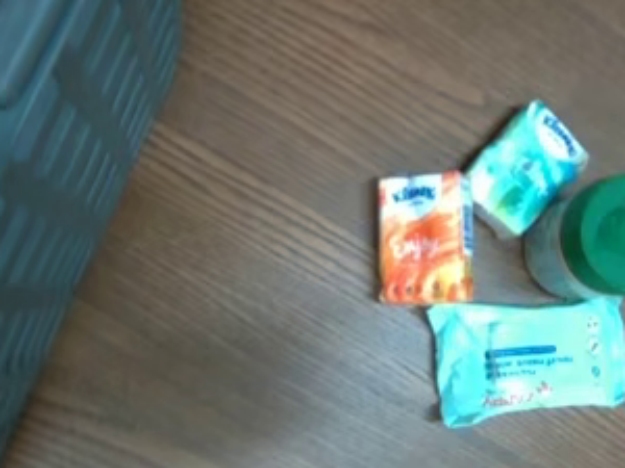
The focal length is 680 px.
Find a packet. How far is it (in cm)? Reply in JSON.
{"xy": [528, 356], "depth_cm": 42.7}
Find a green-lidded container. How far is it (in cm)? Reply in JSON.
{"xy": [607, 240], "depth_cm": 34.1}
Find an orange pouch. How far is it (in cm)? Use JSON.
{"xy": [421, 200], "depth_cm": 40.3}
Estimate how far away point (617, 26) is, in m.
0.45
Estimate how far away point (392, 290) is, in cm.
40.5
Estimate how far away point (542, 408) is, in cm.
44.3
